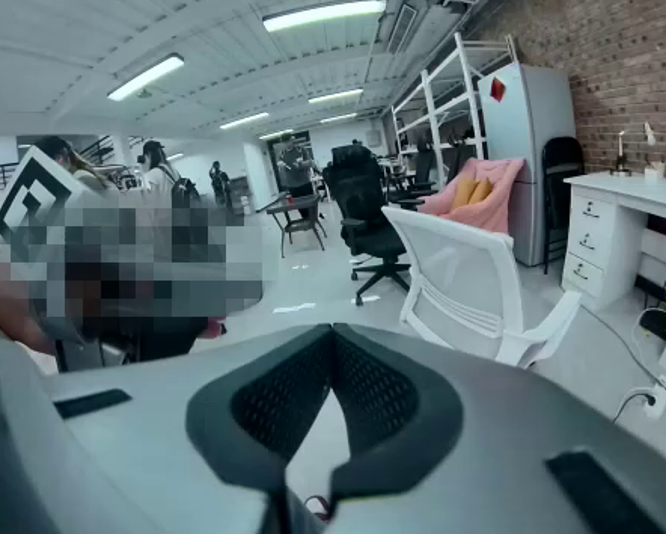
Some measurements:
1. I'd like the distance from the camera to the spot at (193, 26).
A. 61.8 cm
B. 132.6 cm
B
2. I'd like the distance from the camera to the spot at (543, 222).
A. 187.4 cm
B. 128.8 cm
B
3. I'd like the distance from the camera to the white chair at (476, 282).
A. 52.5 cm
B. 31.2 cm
A
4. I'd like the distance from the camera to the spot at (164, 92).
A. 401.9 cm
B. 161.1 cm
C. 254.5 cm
C
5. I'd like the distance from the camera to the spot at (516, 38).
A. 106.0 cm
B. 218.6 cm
A
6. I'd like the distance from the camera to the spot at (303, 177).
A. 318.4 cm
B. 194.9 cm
A
